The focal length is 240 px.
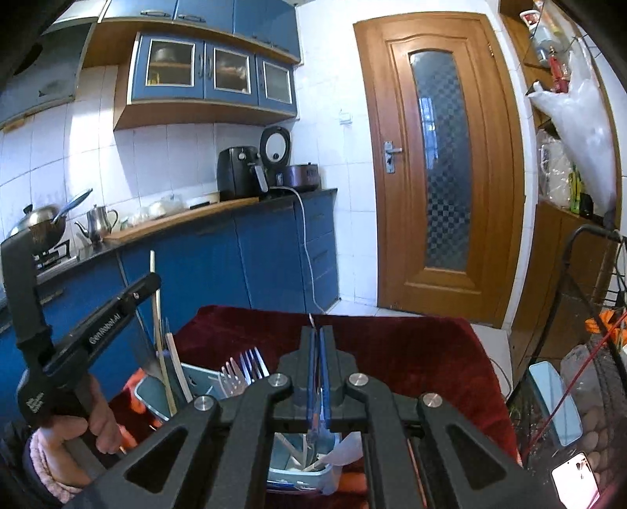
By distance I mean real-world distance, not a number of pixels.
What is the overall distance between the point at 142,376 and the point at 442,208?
4.553 feet

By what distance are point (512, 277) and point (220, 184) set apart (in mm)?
1676

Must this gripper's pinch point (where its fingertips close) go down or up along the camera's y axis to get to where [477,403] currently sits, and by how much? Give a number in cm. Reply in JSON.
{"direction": "down", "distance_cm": 13.0}

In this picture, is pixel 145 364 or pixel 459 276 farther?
pixel 459 276

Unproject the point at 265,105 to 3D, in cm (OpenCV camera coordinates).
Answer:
(-27.8, -95.3, 111.3)

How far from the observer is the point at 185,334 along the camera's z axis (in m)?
0.43

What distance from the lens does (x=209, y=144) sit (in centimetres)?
118.7

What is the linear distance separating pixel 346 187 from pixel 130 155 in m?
1.25

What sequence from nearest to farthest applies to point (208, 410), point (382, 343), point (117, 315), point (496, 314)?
point (208, 410) < point (117, 315) < point (382, 343) < point (496, 314)

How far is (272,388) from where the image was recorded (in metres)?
0.07

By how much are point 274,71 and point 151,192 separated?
3.375 feet

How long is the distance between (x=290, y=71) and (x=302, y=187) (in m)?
0.89

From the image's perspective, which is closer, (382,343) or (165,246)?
(382,343)

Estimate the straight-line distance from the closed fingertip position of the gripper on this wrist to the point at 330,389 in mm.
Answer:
53

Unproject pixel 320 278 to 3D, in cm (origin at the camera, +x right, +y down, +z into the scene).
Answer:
(3.8, 4.2, 148.0)

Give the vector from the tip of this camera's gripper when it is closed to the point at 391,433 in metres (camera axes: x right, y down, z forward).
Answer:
(0.020, 0.008, -0.076)

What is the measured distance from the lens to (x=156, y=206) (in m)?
0.85

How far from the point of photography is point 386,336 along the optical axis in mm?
385

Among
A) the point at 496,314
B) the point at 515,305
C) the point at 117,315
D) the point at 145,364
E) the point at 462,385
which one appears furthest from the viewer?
the point at 496,314

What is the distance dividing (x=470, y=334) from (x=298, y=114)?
158.7 cm

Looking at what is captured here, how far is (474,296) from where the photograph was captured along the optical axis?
1173 mm

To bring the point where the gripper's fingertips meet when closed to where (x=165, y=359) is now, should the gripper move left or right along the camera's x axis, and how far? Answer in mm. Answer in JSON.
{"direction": "left", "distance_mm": 156}

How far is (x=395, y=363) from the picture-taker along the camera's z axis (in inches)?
12.73

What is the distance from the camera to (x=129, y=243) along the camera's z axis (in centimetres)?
54.6

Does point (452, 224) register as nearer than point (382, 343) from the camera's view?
No

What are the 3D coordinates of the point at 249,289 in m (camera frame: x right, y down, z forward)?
(-0.275, 0.075, 0.997)

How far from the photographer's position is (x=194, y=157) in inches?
44.48
